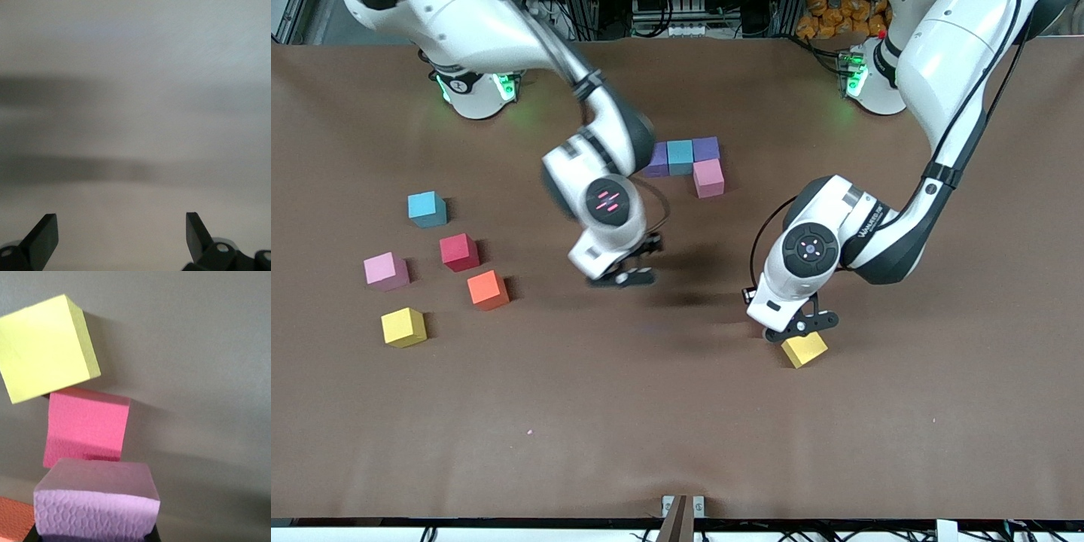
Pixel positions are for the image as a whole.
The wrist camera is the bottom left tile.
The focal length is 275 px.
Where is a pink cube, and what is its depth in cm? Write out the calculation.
Location: (87, 429)
Opposite edges: (47, 426), (124, 433)
Apparent span = √((124 - 47)² + (433 - 426)²) = 77 px
Physical span ≈ 5.9 cm
Depth = focal length · physical span / apparent span = 275 · 5.9 / 77 = 21.1 cm
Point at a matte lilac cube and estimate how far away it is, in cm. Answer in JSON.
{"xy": [96, 530], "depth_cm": 13.1}
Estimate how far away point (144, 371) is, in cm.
25.0
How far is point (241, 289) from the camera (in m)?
0.23
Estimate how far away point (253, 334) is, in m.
0.23
